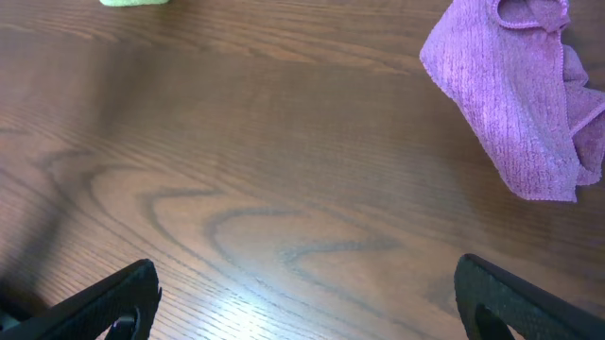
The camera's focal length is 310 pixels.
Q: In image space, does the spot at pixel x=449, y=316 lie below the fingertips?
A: yes
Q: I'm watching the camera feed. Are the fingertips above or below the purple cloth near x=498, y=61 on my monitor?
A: below
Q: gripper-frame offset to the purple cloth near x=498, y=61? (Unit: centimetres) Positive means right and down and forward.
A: 16.2, -4.7, 19.3
